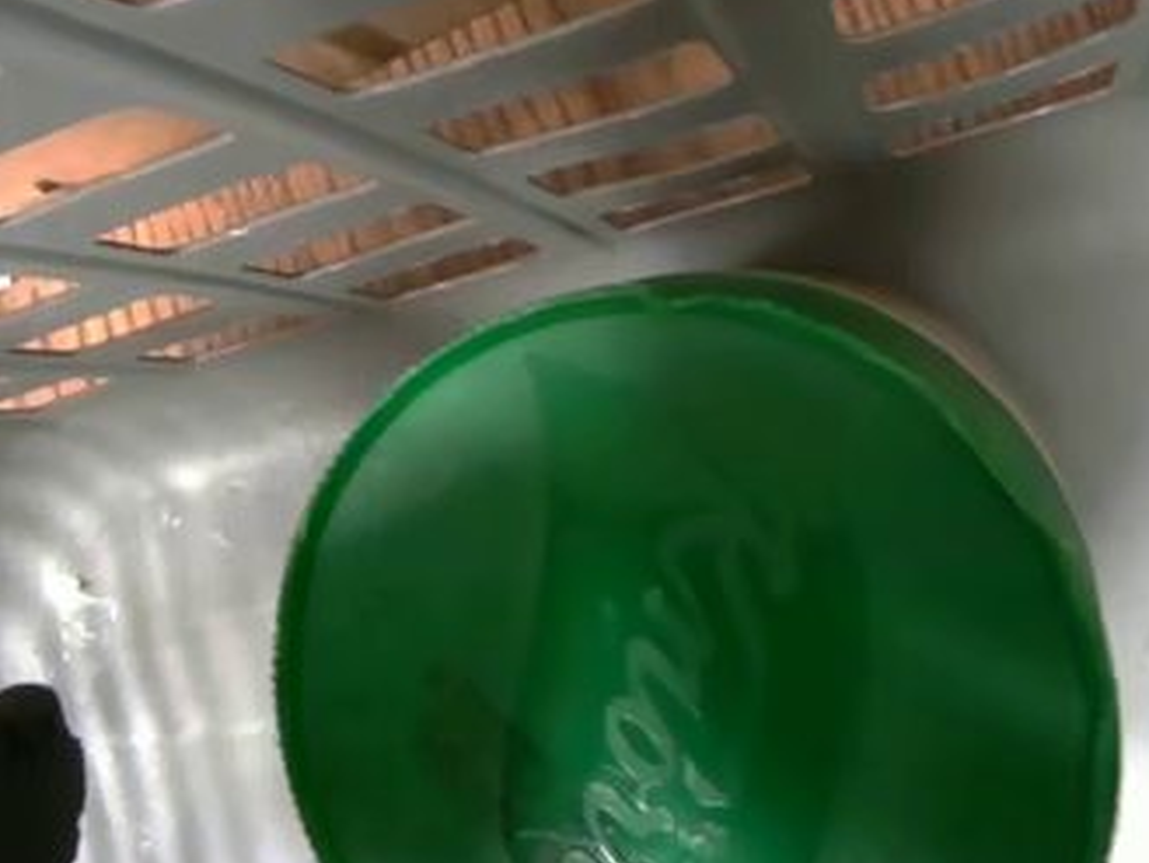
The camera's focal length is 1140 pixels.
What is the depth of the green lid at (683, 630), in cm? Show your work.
Actual size ~ 6.3 cm
Edges: (281, 630), (1101, 630)
Apparent size = 1101 - 281 = 820 px
Distance = focal length * actual size / apparent size = 1140 * 6.3 / 820 = 8.8 cm
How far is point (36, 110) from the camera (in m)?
0.077
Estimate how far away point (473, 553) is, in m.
0.088
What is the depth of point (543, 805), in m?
0.087
